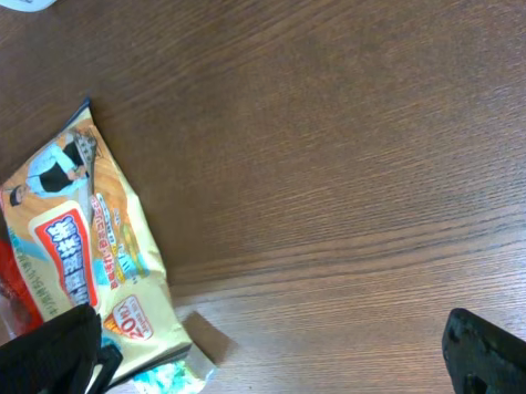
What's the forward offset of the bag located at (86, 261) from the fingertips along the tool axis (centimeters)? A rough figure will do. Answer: Around 17 cm to go.
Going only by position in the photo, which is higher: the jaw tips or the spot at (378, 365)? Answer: In the photo, the jaw tips appear higher than the spot at (378, 365).
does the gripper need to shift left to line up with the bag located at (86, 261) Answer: Yes
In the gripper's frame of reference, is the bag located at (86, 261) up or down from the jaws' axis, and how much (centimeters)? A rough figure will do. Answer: You'd move 10 cm down.
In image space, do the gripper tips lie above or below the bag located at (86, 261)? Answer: The gripper tips appear below the bag located at (86, 261) in the picture.
